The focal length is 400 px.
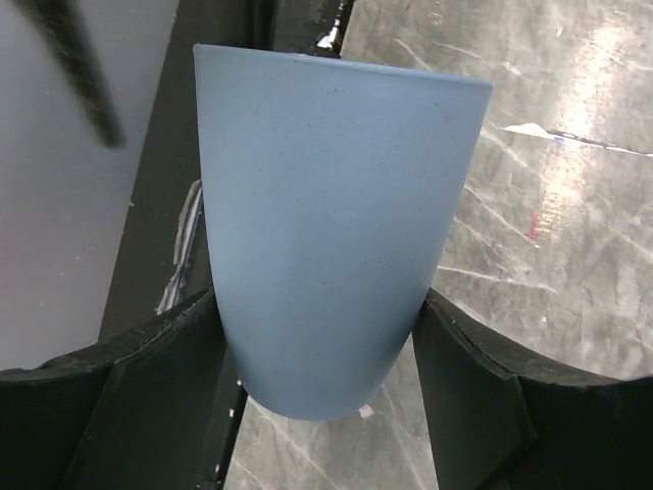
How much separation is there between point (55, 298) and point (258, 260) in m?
0.279

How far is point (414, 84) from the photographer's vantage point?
75 millimetres

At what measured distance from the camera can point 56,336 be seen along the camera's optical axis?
0.293 metres

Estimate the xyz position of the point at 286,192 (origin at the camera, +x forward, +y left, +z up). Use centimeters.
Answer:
(8.4, 1.0, 1.1)

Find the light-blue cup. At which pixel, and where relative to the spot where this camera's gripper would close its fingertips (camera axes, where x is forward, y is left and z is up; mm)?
[327,184], offset (-67, -4, 30)

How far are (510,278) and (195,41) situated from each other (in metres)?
0.248

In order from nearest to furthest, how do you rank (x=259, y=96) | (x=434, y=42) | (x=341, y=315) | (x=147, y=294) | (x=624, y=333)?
1. (x=259, y=96)
2. (x=341, y=315)
3. (x=624, y=333)
4. (x=434, y=42)
5. (x=147, y=294)

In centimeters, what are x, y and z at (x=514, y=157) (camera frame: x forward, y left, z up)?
(21.2, -9.6, 4.5)

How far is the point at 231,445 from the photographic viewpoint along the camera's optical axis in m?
0.253

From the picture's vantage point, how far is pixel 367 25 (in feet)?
0.781

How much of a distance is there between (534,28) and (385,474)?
25.7 centimetres

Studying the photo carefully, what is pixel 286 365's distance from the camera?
4.27 inches

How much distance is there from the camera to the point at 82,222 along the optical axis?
29.1 centimetres

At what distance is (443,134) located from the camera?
0.084 metres

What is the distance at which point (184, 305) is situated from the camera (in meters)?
0.116

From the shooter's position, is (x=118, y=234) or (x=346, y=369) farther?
(x=118, y=234)

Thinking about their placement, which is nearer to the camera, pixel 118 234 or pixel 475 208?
pixel 475 208

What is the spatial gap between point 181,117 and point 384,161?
0.750 ft
